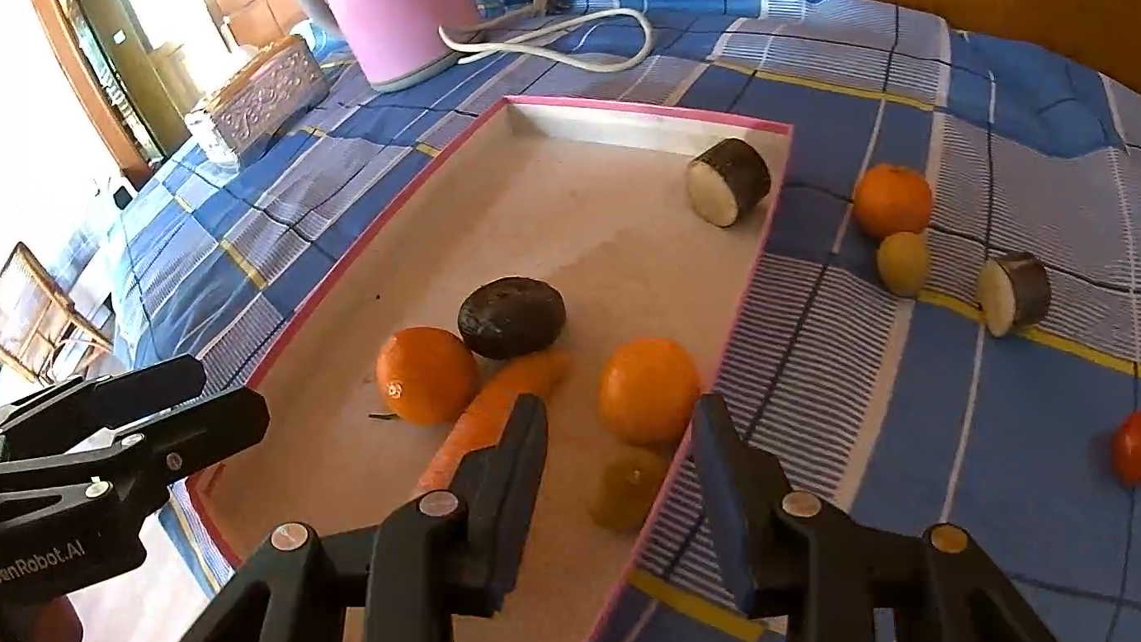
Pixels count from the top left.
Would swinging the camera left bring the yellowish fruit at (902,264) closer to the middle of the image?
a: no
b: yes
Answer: a
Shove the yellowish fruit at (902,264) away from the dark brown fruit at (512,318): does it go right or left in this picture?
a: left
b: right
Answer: b
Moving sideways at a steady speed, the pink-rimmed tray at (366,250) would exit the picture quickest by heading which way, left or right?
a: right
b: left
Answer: b
